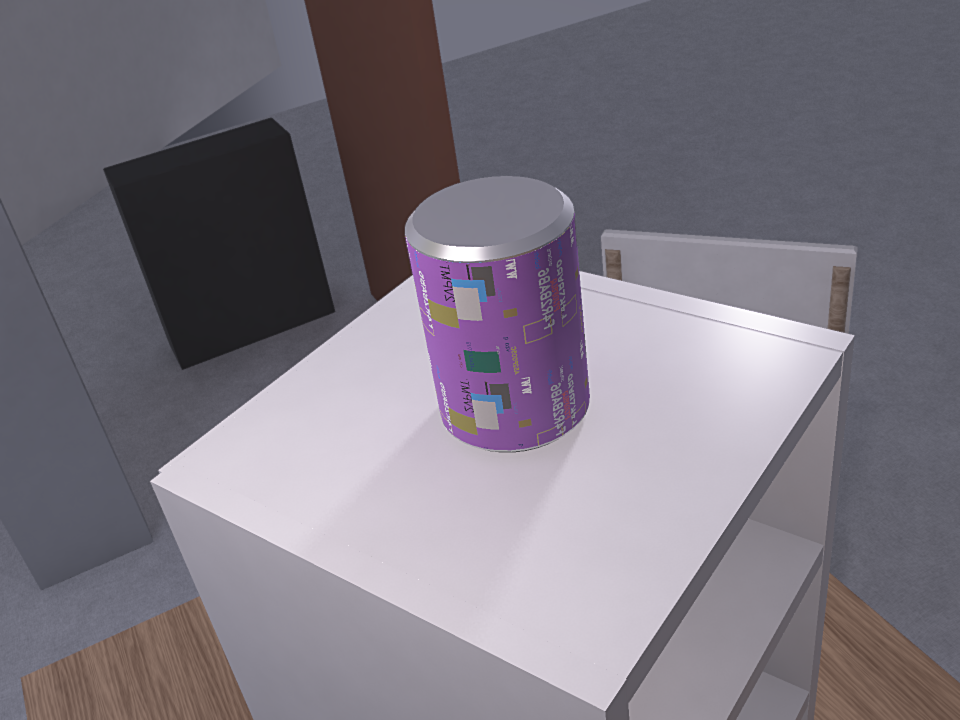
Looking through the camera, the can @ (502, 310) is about 41.1 cm away.
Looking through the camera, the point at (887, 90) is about 416.9 cm away.
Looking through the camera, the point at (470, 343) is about 42.3 cm away.
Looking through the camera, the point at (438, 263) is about 40.5 cm away.
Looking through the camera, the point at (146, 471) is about 271.1 cm away.
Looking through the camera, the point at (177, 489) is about 47.0 cm away.
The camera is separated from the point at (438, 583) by 40.0 cm.
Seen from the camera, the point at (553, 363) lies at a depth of 43.4 cm.
